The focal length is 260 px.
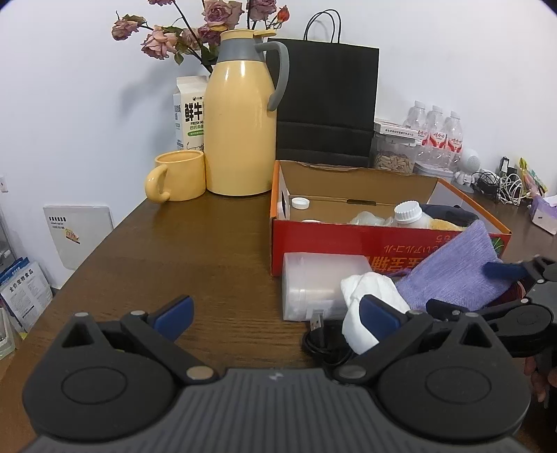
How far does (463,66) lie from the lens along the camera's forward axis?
503 millimetres

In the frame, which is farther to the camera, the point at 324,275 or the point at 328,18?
the point at 328,18

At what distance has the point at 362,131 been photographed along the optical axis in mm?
534

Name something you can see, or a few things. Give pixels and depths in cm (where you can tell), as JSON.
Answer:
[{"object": "crumpled white cloth", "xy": [368, 289]}, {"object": "seed jar", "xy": [393, 153], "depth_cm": 54.5}, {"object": "box", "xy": [331, 244], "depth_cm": 24.9}, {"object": "black USB cable", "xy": [320, 334]}, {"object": "clear plastic case", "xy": [313, 278]}, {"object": "pouch", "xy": [459, 258], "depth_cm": 23.1}]

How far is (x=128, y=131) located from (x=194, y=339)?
2.351 feet

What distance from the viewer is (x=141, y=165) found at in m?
0.711

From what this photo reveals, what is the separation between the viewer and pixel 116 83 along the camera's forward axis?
0.580 m

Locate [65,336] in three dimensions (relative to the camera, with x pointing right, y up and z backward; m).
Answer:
(-0.075, -0.037, -0.063)

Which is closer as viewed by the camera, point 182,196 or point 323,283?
point 323,283

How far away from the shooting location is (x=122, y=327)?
8.1 cm

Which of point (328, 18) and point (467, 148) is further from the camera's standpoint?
point (467, 148)

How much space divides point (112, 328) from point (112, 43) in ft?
2.849

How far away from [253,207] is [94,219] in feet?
2.435

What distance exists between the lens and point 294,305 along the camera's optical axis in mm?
206

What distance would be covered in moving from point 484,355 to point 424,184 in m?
0.471

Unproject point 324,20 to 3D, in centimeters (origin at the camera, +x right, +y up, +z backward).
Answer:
(12.3, 54.5, -49.6)

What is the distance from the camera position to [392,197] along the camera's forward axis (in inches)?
18.22

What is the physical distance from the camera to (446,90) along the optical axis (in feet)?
1.811
